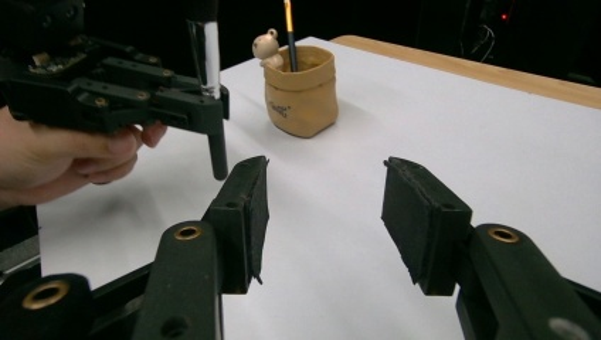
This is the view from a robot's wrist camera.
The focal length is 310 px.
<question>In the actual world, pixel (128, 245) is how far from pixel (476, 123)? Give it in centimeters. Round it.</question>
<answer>35 centimeters.</answer>
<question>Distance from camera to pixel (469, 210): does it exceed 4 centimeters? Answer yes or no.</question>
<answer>Yes.</answer>
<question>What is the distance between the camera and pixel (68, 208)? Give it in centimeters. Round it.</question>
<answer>30 centimeters.</answer>
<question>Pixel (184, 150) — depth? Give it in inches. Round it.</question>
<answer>14 inches.</answer>
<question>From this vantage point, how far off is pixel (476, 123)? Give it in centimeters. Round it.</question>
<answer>32 centimeters.</answer>
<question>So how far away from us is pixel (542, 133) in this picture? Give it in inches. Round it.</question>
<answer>12 inches.</answer>
